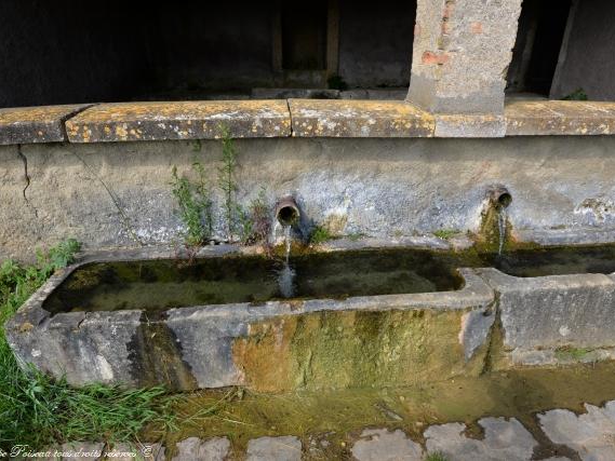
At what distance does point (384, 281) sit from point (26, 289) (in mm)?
2302

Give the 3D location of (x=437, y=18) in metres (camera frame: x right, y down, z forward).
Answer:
(0.78, -1.27, 2.48)

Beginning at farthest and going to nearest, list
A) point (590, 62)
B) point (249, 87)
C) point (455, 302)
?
point (249, 87) → point (590, 62) → point (455, 302)

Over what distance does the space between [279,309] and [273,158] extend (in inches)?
41.4

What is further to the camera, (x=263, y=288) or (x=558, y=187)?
(x=558, y=187)

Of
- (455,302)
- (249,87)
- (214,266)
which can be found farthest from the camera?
(249,87)

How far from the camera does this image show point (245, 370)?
7.46 ft

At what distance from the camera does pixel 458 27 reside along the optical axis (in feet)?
8.00

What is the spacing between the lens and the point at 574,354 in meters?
2.50

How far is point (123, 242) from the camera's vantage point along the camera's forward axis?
2.87m

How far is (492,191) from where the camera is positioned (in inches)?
116

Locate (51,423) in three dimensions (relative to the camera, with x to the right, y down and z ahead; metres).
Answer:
(-1.28, 0.97, 2.08)

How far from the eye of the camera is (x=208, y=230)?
2.90m

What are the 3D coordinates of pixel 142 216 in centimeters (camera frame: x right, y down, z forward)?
(-112, -10, 281)

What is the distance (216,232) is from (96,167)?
86 centimetres

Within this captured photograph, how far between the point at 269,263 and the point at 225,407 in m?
0.94

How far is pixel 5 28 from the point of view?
13.1 ft

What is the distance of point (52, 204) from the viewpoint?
8.89 ft

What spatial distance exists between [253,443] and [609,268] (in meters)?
2.54

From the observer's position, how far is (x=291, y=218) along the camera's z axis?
284 centimetres

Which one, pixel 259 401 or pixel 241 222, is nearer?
pixel 259 401

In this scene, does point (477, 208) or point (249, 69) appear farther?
point (249, 69)

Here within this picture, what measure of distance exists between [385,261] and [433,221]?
534mm
